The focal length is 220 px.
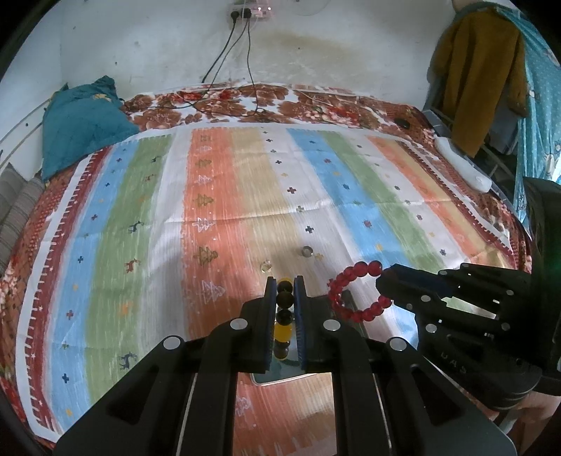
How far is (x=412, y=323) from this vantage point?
11.66 inches

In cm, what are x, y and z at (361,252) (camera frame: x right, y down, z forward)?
(14.6, 3.9, 39.0)

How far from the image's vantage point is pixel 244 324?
0.253 feet

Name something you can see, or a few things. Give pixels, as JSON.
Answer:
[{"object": "clear ring", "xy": [265, 267]}, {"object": "teal pillow", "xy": [81, 123]}, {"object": "metal ring", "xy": [307, 250]}]

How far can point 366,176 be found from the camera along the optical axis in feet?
1.87

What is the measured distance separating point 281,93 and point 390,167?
1.906 ft

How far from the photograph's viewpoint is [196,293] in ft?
0.94

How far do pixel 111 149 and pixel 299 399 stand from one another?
80.6 centimetres

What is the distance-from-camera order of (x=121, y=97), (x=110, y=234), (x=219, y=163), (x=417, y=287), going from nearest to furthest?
(x=417, y=287)
(x=110, y=234)
(x=219, y=163)
(x=121, y=97)

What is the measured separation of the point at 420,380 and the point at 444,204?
735mm

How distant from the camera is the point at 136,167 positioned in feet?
1.50

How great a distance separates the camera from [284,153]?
0.58 metres

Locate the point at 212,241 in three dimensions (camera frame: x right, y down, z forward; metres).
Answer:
(-0.123, 0.017, 0.356)

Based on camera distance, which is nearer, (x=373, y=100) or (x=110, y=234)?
(x=110, y=234)

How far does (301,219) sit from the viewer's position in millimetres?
421

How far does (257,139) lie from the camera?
0.61 m

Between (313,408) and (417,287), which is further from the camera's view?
(313,408)

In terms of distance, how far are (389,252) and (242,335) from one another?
1.322ft
